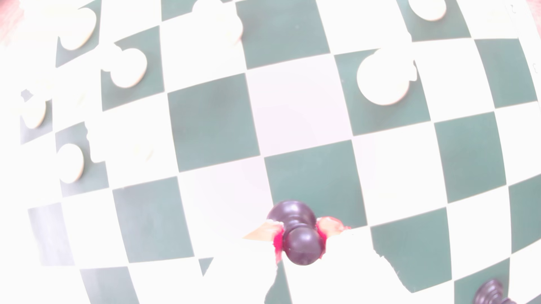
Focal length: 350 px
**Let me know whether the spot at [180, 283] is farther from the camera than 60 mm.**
yes

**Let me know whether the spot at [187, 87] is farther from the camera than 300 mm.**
no

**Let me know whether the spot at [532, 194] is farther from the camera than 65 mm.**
yes

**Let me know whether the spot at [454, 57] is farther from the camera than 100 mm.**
yes

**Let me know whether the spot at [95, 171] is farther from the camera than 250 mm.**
no

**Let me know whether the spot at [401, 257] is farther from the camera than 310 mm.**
no

